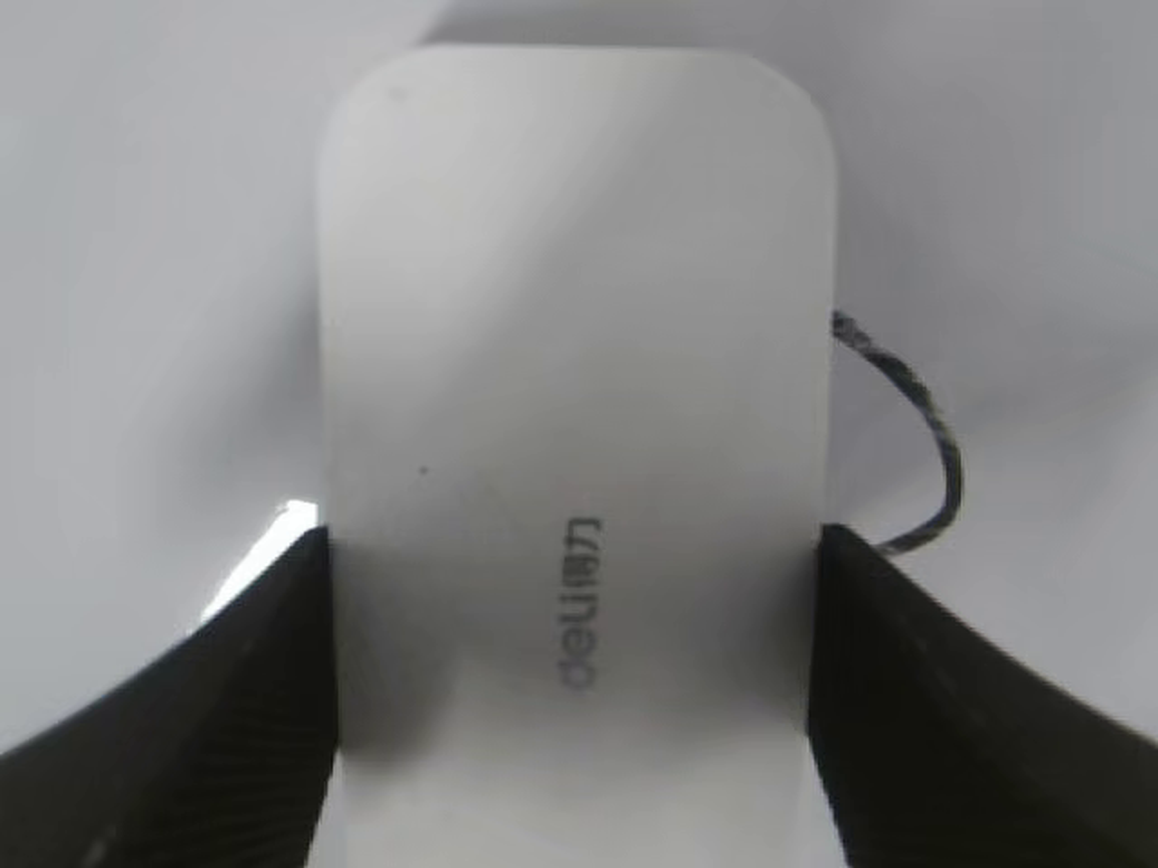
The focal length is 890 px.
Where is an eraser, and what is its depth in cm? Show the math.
Position in the image: (570, 416)
Edges: (330, 455), (825, 455)
Size in the image = 825 - 330 = 495 px
Physical size ~ 5.9 cm
Depth = focal length * physical size / size in the image = 890 * 5.9 / 495 = 10.6 cm
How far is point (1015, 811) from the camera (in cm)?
6.5
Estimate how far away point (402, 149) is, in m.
0.099
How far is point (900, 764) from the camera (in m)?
0.087
